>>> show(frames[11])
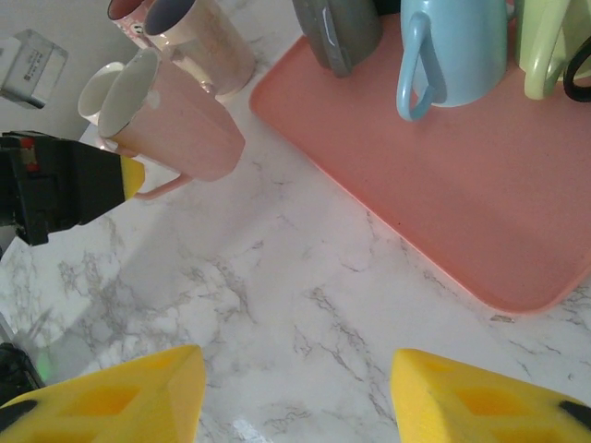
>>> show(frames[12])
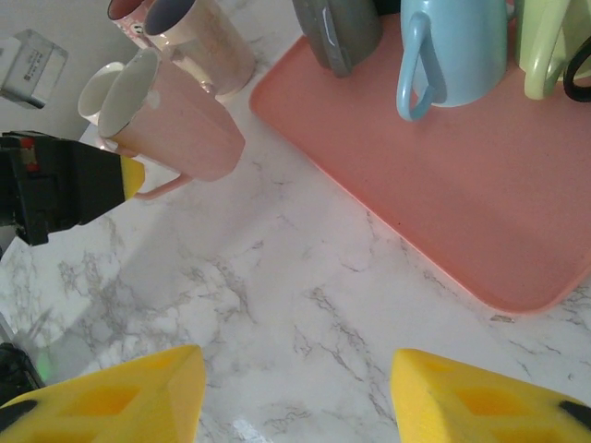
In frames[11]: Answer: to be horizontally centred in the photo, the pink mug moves right.
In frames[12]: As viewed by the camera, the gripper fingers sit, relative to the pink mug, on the right.
